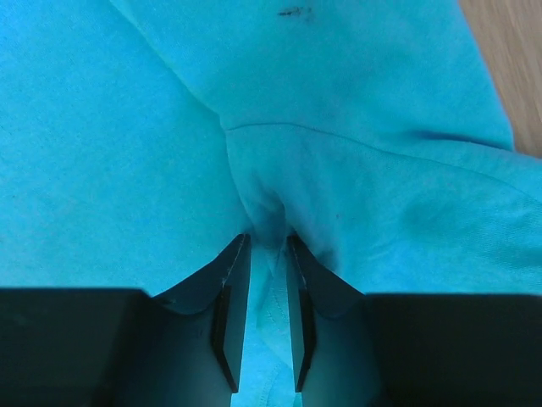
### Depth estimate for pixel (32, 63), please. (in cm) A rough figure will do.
Approximately 11 cm.

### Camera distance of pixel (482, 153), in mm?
Approximately 135 mm.

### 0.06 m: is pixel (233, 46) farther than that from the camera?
Yes.

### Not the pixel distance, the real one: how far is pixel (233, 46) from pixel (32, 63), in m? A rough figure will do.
Approximately 0.07 m.

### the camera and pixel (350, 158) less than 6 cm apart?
No.

